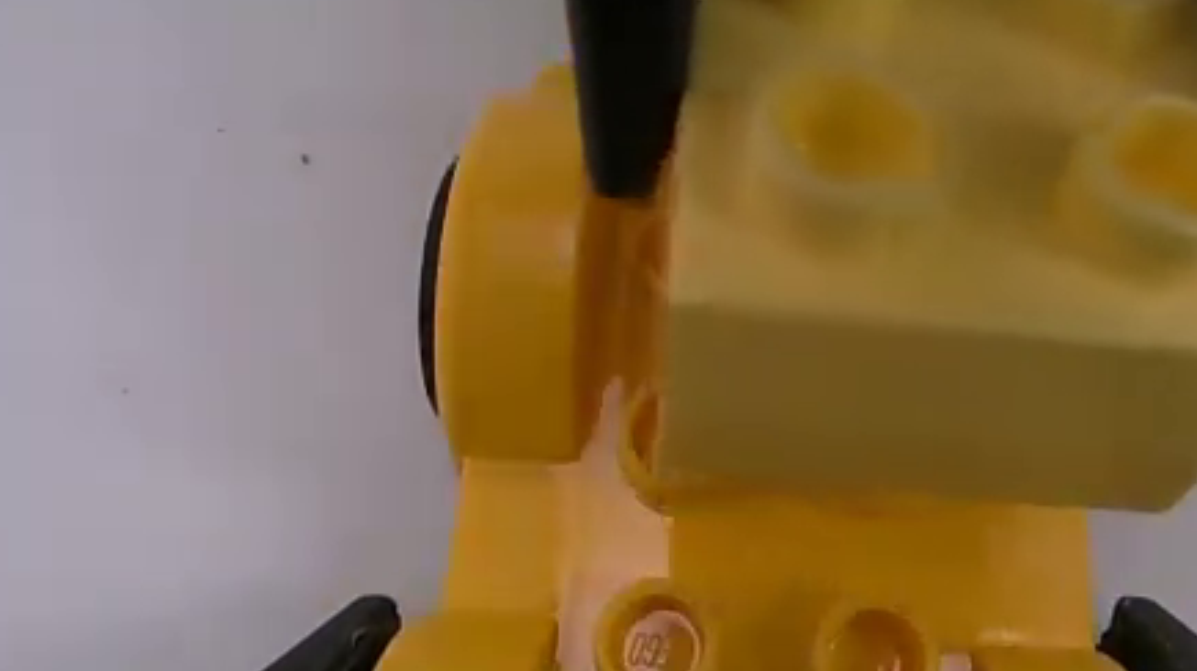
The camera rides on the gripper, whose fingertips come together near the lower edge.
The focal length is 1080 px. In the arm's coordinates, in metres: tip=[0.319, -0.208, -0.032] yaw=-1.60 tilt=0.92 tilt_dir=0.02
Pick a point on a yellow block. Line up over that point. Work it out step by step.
Yellow block: at (978, 251)
Where the gripper would land: (741, 664)
Gap right in the image ≈ 0.016 m
Gap up in the image ≈ 0.014 m
Image right, in the arm's axes = (cos(yaw), sin(yaw)) = (cos(-1.60), sin(-1.60)) = (-0.029, -1.000)
Image up, in the arm's axes = (-sin(yaw), cos(yaw)) = (1.000, -0.029)
Move = gap right · image right + gap up · image up = 0.016 · (-0.029, -1.000) + 0.014 · (1.000, -0.029) = (0.014, -0.016) m
Target = tip + move = (0.319, -0.208) + (0.014, -0.016) = (0.333, -0.224) m
Distance to move = √(0.014² + (-0.016)²) = 0.021 m
Already lined up (within 0.02 m)? 0.021 ≥ 0.02, so no
